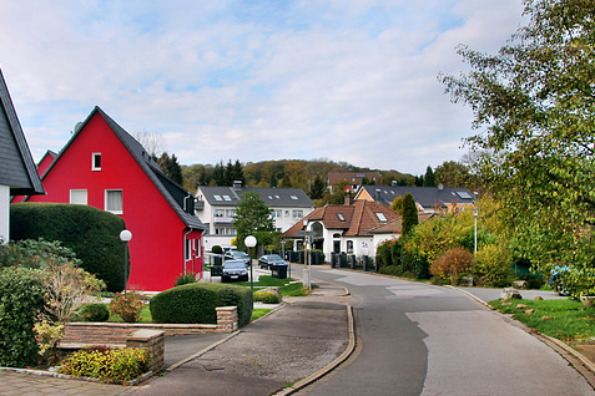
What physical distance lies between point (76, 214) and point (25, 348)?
40.3 ft

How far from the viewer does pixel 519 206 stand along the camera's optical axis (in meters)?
13.3

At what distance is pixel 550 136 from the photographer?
12.3 metres

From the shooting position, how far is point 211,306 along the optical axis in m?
12.6

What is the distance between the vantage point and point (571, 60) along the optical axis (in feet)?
41.7

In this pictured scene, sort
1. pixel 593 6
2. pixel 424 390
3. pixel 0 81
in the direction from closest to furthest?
pixel 424 390, pixel 593 6, pixel 0 81

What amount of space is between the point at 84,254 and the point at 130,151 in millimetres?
7618

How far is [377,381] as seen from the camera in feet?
28.9

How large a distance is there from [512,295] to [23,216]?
740 inches

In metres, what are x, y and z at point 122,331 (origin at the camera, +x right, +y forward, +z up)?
(-3.82, 11.32, -2.93)

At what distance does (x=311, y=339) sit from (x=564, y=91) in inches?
328

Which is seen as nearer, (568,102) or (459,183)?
(568,102)

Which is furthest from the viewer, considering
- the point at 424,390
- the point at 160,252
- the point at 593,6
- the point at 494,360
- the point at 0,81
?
the point at 160,252

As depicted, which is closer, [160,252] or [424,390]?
[424,390]

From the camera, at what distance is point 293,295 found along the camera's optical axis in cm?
2478

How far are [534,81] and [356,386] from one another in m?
9.26

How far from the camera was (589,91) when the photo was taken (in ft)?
41.0

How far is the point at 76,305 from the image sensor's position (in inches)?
373

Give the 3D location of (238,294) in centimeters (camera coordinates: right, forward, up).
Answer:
(-147, 1305, -241)

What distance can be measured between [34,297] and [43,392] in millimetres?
1962

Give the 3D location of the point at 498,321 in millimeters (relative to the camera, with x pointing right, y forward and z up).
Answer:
(6128, 16409, -3808)

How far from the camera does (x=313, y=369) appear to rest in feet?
31.2

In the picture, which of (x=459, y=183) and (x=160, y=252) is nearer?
(x=459, y=183)
